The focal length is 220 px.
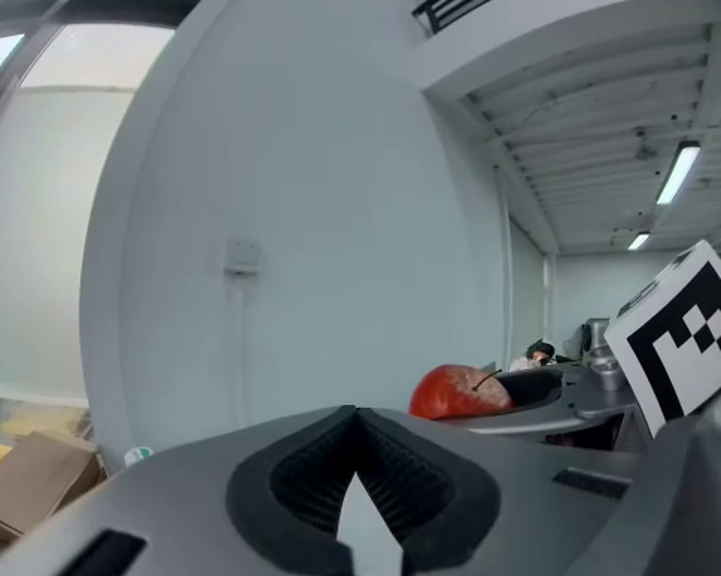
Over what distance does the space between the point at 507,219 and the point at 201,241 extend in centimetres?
219.7

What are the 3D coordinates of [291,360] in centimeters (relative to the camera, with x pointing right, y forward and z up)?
(-19.0, 58.2, -20.1)

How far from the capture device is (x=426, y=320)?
975 mm

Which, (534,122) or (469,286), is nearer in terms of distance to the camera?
(469,286)

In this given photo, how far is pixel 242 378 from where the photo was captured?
1.632 feet

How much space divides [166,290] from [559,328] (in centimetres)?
626.8

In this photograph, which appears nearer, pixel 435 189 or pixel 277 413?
pixel 277 413

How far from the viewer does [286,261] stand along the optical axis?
58.8 cm

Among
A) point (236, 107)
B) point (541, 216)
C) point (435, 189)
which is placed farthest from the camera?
point (541, 216)

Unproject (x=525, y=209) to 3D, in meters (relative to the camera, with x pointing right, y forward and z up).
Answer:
(2.175, 2.539, 1.060)

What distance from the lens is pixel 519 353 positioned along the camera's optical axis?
2.790 meters

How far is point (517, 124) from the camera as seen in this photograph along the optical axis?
57.40 inches

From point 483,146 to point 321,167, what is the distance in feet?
5.400

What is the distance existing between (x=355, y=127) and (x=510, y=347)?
1.970 m

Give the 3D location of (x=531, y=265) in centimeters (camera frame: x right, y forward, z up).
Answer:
(286.7, 328.4, 39.8)

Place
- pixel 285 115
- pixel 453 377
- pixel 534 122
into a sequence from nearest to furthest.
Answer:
pixel 453 377 < pixel 285 115 < pixel 534 122

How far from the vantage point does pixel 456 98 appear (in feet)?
3.710

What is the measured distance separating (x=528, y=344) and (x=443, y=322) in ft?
10.700

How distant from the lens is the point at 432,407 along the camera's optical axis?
5.12 inches

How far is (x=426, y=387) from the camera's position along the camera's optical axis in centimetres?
14.5

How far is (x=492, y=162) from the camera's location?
1.748 metres

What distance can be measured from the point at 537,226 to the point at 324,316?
3939mm

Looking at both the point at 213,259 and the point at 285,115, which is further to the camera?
the point at 285,115
